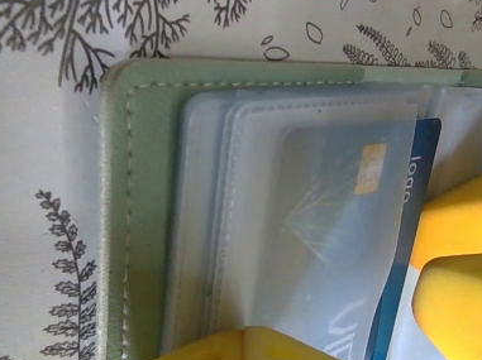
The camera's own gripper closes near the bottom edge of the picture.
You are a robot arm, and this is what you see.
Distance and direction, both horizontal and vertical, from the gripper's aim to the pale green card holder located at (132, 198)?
Left: 1.8 centimetres / up: 3.4 centimetres.
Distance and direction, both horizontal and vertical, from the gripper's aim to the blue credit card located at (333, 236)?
Right: 1.9 centimetres / up: 1.3 centimetres.
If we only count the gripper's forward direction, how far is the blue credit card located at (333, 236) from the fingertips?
2.1 centimetres.
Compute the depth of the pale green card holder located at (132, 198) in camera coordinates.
7.8 centimetres.
